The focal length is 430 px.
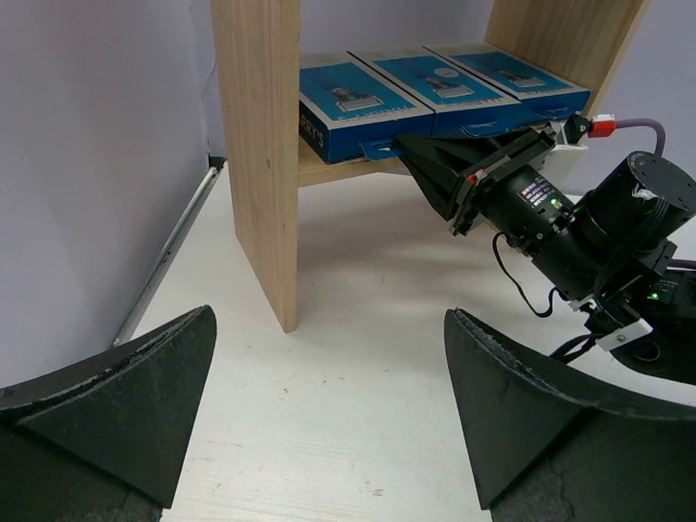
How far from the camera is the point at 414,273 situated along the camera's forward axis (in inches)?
23.60

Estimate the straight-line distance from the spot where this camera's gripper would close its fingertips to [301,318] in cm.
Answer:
38.0

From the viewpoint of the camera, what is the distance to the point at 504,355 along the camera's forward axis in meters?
0.099

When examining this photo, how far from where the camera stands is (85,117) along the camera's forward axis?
415 mm

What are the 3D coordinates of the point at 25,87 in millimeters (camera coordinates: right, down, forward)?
(-255, -142, 337)

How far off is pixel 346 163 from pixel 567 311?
0.381 meters

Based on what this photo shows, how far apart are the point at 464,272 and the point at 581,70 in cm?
28.4

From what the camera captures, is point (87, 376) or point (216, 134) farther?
point (216, 134)

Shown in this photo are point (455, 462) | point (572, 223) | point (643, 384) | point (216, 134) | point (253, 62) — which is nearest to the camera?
point (572, 223)

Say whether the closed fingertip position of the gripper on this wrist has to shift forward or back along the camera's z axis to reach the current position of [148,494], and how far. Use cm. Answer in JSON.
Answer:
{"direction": "back", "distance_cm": 5.0}

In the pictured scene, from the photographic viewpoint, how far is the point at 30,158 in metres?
0.351

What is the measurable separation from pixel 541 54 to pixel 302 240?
398 millimetres

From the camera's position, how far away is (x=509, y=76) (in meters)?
0.500

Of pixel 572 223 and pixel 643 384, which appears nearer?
pixel 572 223

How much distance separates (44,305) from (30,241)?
62 mm

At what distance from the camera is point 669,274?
0.306m

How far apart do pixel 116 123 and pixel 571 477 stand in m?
0.535

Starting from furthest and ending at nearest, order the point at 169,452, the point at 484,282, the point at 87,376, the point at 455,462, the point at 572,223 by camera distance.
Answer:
1. the point at 484,282
2. the point at 455,462
3. the point at 572,223
4. the point at 169,452
5. the point at 87,376

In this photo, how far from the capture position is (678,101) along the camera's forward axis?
683mm

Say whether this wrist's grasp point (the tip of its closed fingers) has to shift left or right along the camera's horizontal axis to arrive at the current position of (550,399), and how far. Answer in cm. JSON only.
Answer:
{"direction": "right", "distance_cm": 4.0}

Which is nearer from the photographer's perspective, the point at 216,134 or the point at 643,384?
the point at 643,384

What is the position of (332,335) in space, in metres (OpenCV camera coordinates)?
(-0.016, 0.082, 0.509)

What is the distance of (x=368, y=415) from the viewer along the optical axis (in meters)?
0.437

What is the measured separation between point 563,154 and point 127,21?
479mm

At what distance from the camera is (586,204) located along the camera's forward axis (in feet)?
1.017

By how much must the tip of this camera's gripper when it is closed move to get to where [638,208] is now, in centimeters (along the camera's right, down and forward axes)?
(19.7, -5.5, 12.8)

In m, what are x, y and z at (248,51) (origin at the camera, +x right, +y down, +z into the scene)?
(-0.080, -0.177, 0.351)
